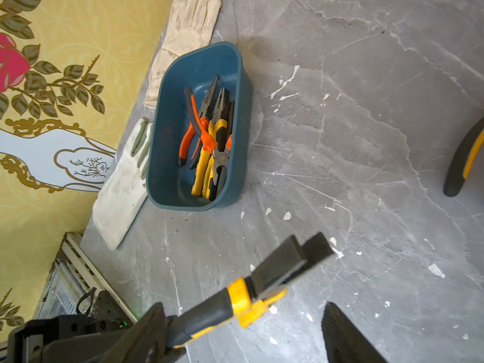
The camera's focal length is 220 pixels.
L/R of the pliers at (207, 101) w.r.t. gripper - left
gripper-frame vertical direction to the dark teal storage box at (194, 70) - up
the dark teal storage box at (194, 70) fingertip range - 15in
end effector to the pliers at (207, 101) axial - 14in
